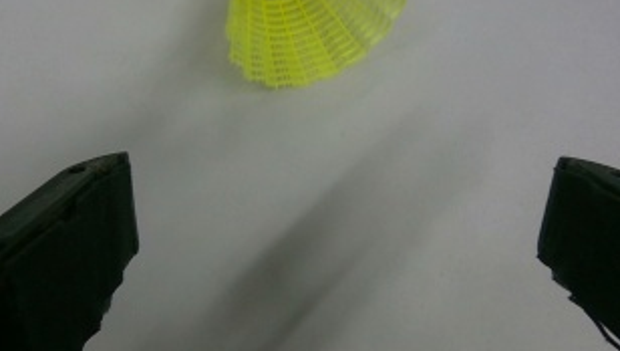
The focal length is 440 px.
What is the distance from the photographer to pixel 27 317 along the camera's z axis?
6.2 centimetres

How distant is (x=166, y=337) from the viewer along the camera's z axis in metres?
0.142

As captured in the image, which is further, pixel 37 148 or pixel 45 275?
pixel 37 148

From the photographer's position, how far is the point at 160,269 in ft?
0.477

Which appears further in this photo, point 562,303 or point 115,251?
point 562,303

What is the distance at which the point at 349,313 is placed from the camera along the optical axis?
15.2cm

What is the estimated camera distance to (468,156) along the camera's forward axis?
169mm

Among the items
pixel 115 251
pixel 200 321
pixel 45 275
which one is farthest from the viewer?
pixel 200 321

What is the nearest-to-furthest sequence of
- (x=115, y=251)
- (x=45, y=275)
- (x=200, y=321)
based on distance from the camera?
(x=45, y=275)
(x=115, y=251)
(x=200, y=321)

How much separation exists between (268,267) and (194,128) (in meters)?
0.056

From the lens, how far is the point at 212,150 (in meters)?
0.156

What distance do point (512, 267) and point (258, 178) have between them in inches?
3.87

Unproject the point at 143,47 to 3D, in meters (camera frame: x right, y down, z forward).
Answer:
(-0.062, -0.048, 0.159)

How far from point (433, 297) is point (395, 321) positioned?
0.016 metres

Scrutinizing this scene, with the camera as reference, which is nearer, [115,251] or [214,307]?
[115,251]

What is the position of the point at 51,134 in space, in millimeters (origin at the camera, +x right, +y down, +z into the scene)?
(-90, -14, 149)

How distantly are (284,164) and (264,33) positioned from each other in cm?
5.1

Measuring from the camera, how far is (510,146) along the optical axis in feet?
0.566

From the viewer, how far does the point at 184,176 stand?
0.500 ft

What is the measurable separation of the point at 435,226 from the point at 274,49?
3.50 inches

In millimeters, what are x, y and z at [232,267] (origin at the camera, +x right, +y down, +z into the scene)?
(-26, 31, 149)

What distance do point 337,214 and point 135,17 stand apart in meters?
0.106

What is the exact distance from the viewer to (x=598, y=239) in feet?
0.260
